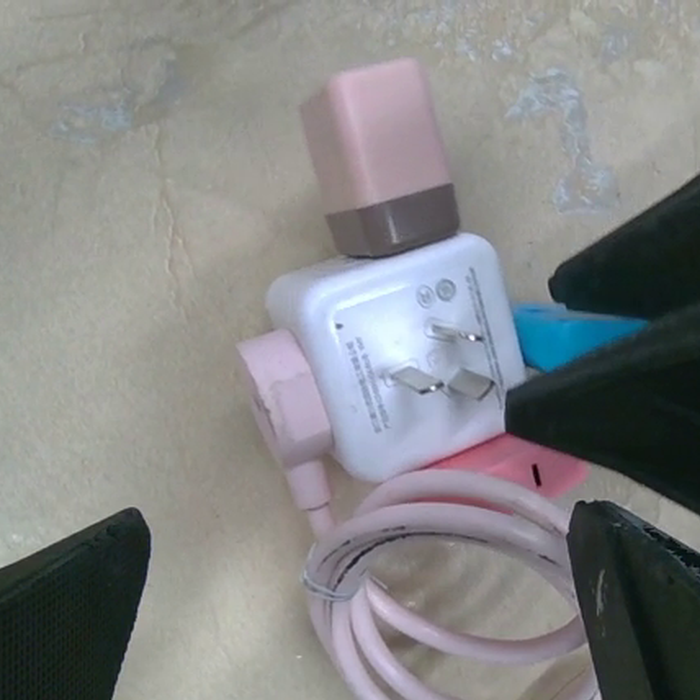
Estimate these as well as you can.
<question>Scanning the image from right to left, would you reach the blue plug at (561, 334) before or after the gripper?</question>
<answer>before</answer>
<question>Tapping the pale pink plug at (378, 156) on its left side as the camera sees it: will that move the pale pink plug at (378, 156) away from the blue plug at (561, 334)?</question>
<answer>no</answer>
